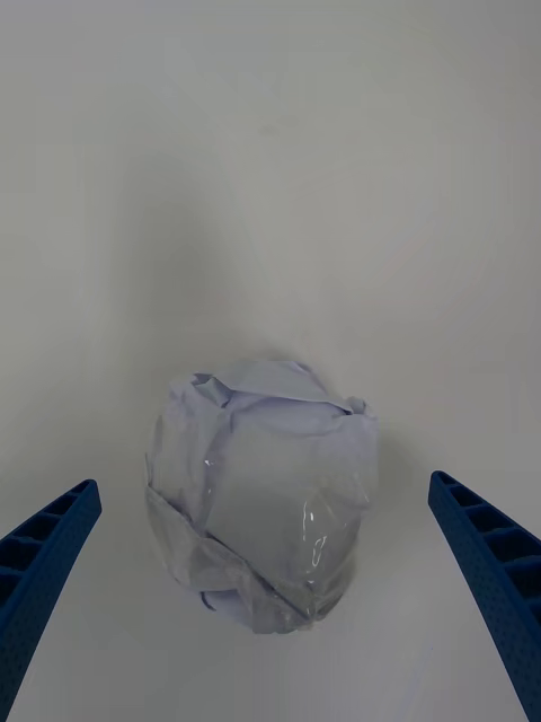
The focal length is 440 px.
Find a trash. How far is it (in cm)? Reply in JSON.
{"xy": [259, 496], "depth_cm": 11.4}
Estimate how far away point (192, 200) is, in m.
0.183
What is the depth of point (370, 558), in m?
0.159
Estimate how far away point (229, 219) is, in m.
0.182
